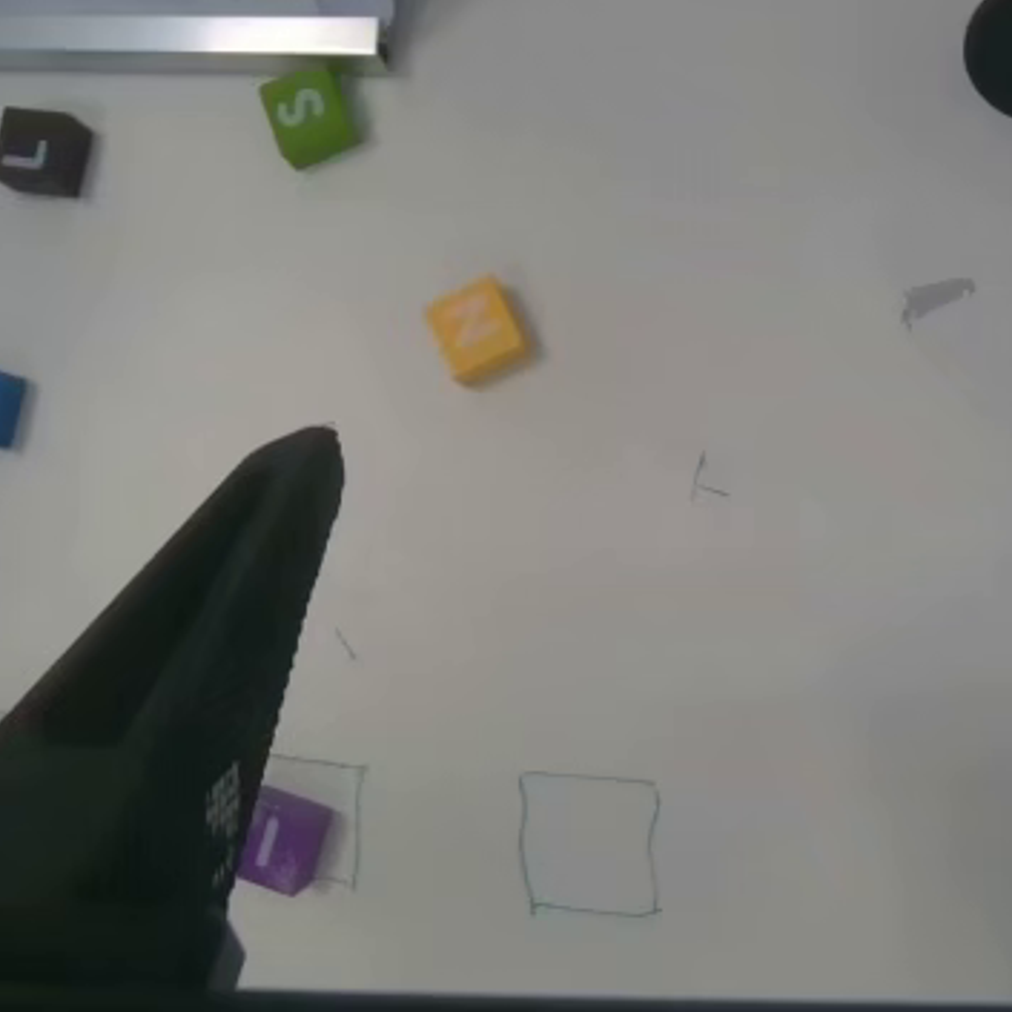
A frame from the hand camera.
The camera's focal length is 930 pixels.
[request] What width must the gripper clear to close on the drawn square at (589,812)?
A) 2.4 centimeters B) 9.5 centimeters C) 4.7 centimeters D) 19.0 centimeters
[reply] C) 4.7 centimeters
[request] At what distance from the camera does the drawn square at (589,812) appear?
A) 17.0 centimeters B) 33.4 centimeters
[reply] B) 33.4 centimeters
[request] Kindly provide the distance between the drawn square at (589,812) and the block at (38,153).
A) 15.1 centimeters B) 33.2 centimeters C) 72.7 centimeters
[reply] B) 33.2 centimeters
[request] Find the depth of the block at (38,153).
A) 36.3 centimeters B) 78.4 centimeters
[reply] A) 36.3 centimeters
